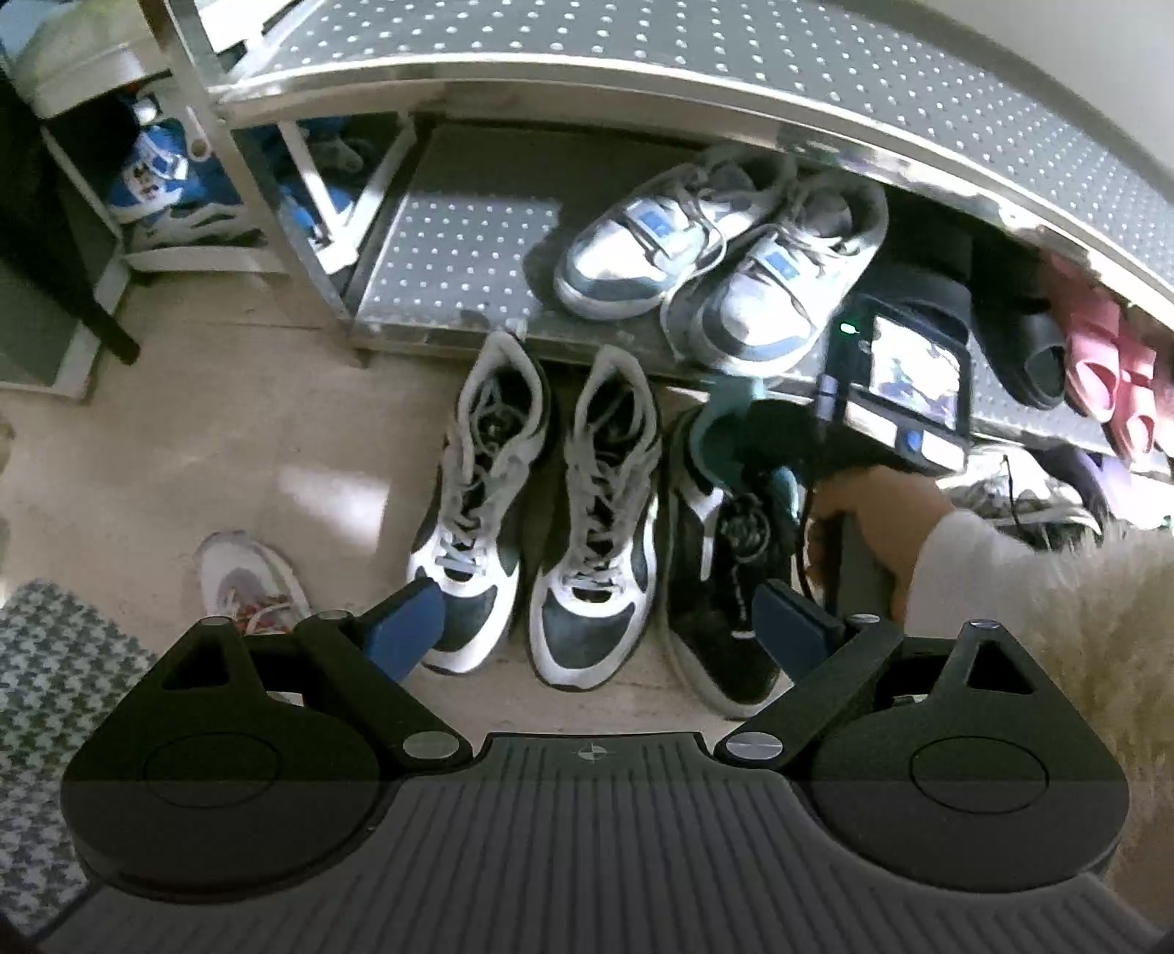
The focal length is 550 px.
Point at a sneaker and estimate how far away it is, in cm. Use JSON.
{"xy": [593, 594], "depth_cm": 37.9}
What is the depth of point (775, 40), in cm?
22.8
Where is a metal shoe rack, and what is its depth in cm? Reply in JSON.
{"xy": [467, 240], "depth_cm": 48.5}
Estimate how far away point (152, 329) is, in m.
0.498
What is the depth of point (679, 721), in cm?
40.6
